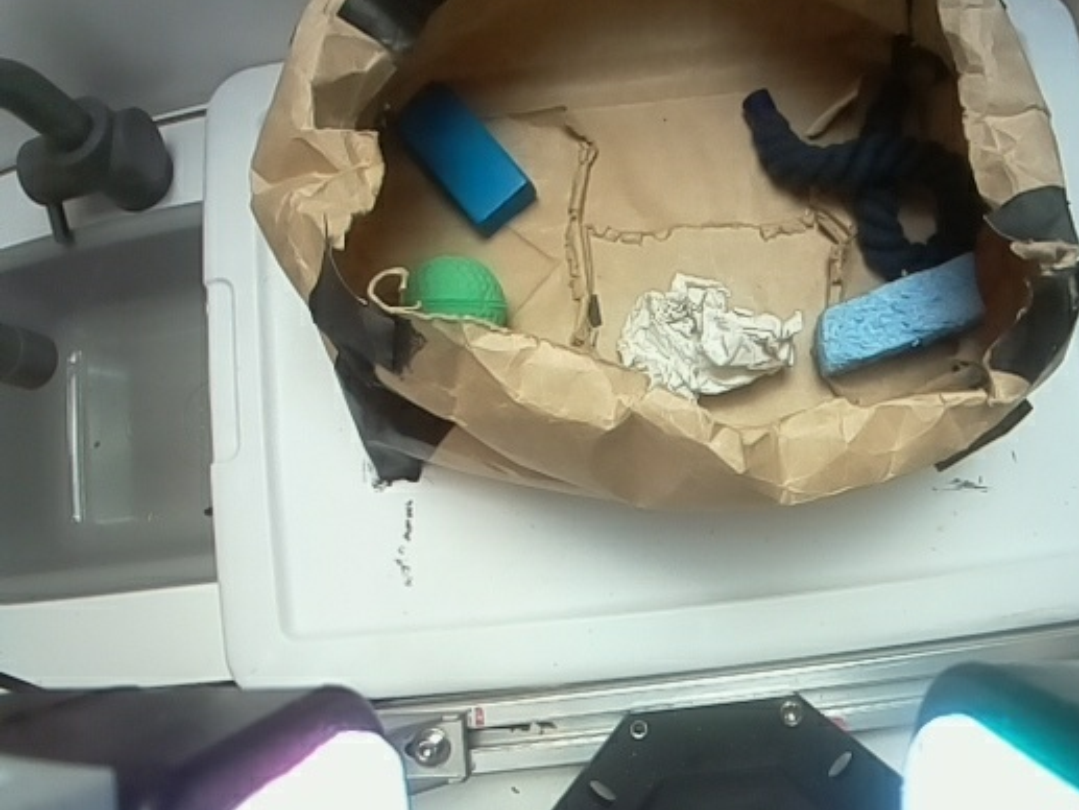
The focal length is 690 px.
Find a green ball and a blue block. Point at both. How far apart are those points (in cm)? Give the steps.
Green ball: pixel (451, 287), depth: about 27.2 cm
Blue block: pixel (925, 307), depth: about 27.3 cm
Difference in the image plane: about 19.0 cm
Depth difference = 27.3 - 27.2 = 0.1 cm
Straight-line distance = sqrt(difference in the image plane^2 + depth difference^2) = sqrt(19.0^2 + 0.1^2) = 19.0 cm
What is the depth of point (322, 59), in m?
0.202
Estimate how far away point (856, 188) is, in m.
0.287
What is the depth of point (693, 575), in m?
0.297
